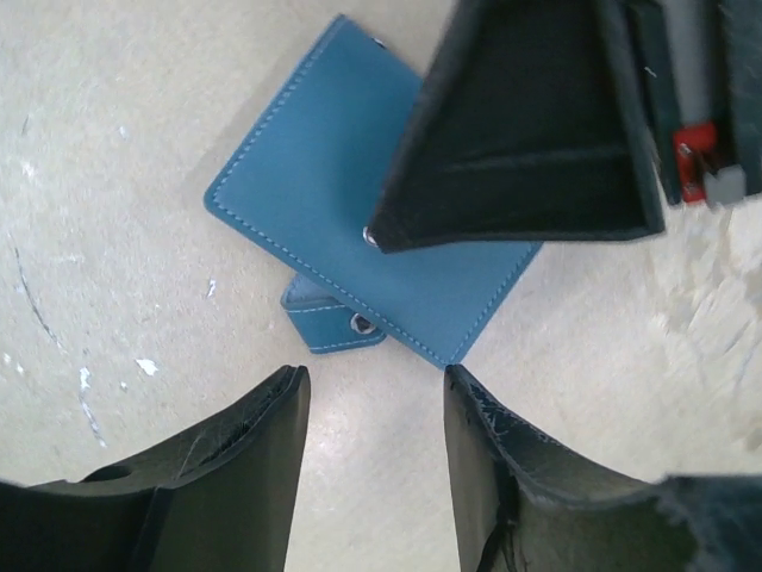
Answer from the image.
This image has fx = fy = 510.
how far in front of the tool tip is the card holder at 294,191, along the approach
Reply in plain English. I'd say 5 centimetres.
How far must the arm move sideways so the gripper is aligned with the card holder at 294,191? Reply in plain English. Around 3 centimetres left.
